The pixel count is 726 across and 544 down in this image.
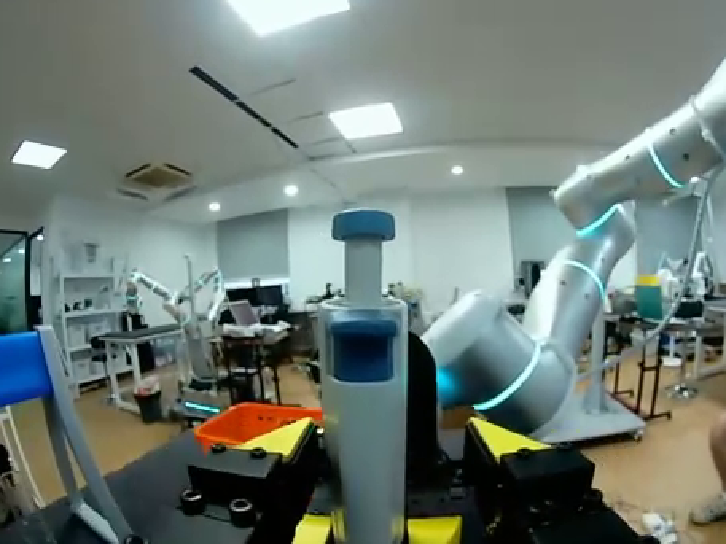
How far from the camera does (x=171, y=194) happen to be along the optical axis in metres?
4.369

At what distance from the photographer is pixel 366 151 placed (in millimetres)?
3800

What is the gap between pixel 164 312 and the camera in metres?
4.824

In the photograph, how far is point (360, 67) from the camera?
7.153ft

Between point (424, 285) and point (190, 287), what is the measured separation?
11.096 ft

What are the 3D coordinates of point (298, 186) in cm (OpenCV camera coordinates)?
(-92.8, -122.2, 469.1)

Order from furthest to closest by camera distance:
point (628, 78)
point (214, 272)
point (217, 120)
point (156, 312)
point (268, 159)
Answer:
1. point (156, 312)
2. point (268, 159)
3. point (214, 272)
4. point (217, 120)
5. point (628, 78)

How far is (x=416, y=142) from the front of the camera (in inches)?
142.09

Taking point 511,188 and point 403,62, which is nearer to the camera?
point 403,62

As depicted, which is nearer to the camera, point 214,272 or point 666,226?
point 214,272

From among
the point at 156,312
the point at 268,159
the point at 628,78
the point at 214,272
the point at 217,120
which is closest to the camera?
the point at 628,78

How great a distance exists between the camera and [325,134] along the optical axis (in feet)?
10.877

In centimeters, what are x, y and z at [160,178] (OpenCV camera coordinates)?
(-263.5, -123.9, 370.1)

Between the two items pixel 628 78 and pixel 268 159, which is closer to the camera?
pixel 628 78

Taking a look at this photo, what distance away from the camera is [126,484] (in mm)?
364

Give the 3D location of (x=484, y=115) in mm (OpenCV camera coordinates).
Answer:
(1149, -1551, 2894)

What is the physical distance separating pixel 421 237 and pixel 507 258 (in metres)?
1.381

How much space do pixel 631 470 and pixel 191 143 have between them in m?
4.400

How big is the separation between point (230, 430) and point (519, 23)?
2.437 m

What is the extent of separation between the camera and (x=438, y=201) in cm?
511.8

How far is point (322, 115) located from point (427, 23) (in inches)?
57.10

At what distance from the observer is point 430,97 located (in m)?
2.625

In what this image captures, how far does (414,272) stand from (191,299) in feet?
10.831
